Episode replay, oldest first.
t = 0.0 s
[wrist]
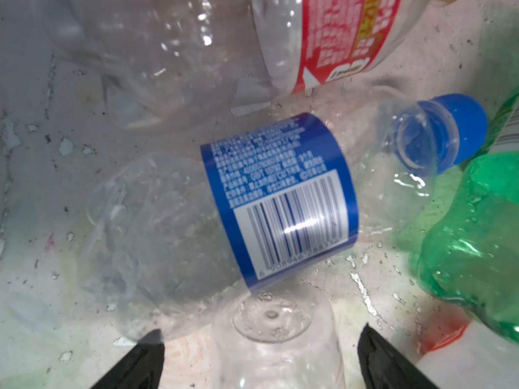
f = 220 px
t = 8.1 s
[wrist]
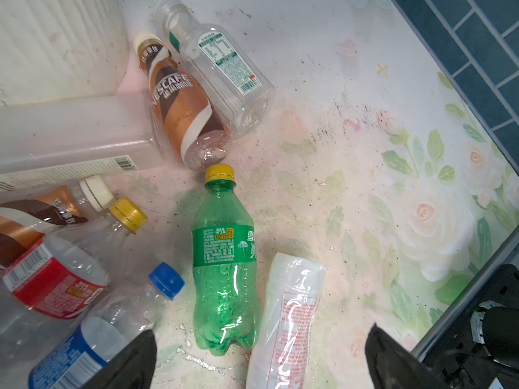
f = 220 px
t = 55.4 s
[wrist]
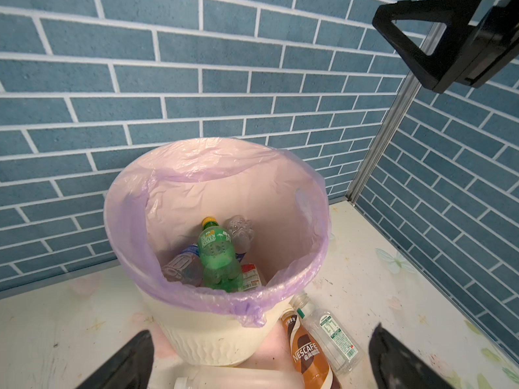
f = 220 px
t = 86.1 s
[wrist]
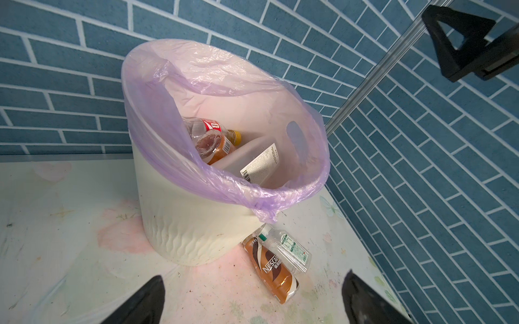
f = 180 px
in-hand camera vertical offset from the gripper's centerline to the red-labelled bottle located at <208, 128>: 1 cm up
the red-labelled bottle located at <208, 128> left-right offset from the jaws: 8 cm left
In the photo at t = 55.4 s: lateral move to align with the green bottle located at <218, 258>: 7 cm left
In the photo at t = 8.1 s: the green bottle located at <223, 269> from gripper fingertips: 10 cm
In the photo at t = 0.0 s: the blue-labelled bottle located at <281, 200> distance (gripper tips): 6 cm
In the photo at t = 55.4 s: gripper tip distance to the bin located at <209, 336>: 18 cm
